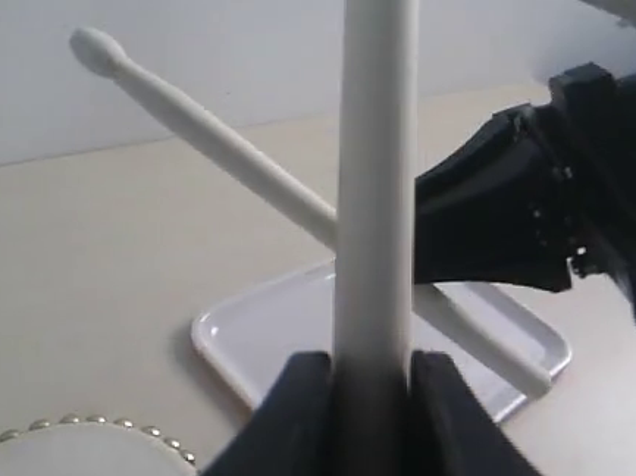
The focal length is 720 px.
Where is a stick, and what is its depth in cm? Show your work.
Position in the image: (381, 112)
Endpoints: (337, 244), (413, 246)
Apparent size = sqrt((413 - 337)^2 + (246 - 244)^2) = 76 px
Physical size: about 1.1 cm
Depth = focal length * physical size / apparent size = 720 * 1.1 / 76 = 10.4 cm
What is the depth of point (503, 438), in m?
0.09
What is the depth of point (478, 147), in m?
0.28
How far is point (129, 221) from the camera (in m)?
0.61
